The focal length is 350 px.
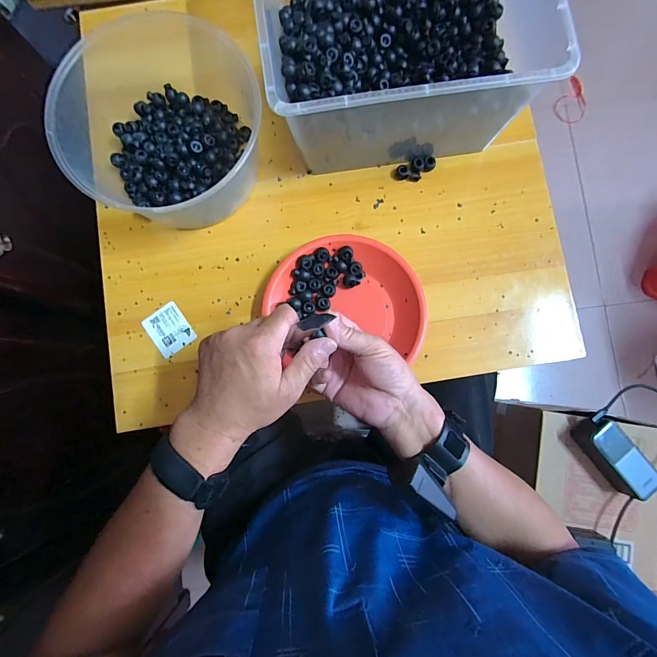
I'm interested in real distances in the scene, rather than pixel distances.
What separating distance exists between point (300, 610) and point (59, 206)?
0.628m

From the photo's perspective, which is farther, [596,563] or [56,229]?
[56,229]

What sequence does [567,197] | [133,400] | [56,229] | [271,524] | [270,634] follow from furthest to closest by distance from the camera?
[567,197] > [56,229] > [133,400] > [271,524] > [270,634]

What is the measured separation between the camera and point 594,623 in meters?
0.223

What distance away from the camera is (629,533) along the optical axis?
1.831 feet

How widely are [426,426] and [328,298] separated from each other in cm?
20.1

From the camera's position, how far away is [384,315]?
455mm

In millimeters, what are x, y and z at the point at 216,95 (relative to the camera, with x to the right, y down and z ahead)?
(-149, -310, 493)

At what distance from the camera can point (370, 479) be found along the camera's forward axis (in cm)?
40.4

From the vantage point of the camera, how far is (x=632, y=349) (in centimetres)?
87.1

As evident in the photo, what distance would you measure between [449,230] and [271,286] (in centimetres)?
24.4

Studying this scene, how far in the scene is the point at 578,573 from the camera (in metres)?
0.274

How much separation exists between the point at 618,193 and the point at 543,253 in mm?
763

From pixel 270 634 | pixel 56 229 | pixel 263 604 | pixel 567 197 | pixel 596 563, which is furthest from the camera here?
pixel 567 197

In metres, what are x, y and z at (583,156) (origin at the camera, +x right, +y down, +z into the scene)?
(0.676, -0.454, 0.934)

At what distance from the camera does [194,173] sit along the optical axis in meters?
0.469

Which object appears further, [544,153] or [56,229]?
[544,153]

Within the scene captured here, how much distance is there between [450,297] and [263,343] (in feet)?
0.884

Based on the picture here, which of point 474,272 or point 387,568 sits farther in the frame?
point 474,272

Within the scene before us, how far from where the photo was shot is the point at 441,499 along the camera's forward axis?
0.310 m

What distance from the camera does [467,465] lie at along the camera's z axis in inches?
13.12

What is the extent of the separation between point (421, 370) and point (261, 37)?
0.389 meters

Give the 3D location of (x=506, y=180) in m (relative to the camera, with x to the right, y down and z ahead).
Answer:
(0.238, -0.197, 0.471)
